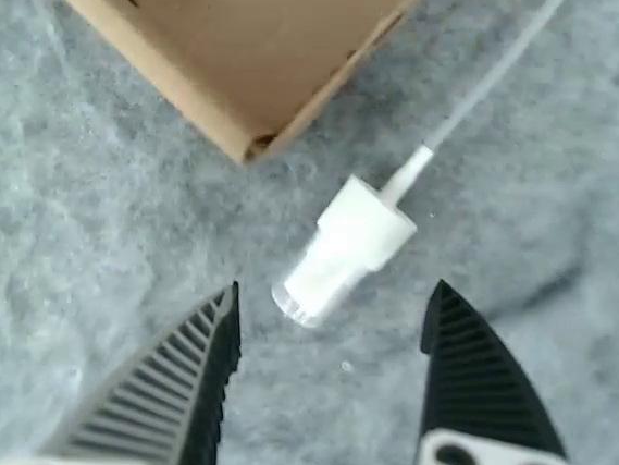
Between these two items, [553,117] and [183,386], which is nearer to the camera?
[183,386]

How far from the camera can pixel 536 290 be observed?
152mm

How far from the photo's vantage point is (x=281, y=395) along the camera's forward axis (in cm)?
15.8

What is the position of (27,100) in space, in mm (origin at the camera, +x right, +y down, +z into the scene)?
(-88, -41, 152)

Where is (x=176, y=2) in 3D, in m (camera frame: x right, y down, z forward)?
(-0.039, -0.067, 0.144)

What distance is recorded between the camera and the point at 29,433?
0.162 m

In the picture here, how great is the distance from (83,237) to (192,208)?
3.6cm

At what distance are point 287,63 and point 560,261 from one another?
100 mm

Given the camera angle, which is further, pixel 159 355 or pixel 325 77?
pixel 325 77

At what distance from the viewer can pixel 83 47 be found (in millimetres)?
150

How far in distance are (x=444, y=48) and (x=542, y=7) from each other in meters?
0.029

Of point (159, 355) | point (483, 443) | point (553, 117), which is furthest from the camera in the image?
point (553, 117)

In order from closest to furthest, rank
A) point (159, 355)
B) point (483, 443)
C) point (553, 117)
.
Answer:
point (483, 443) < point (159, 355) < point (553, 117)

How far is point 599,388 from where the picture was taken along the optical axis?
15.6cm

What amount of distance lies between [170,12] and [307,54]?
0.042 m

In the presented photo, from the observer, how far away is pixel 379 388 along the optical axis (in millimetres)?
158

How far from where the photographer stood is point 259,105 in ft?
0.478

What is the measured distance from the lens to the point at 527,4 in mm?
142

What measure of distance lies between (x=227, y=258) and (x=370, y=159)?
53 mm

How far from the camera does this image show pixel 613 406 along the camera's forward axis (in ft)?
0.513

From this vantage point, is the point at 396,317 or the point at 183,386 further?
the point at 396,317

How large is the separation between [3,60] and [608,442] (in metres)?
0.225

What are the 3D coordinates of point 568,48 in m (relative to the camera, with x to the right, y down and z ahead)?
(0.073, -0.052, 0.143)
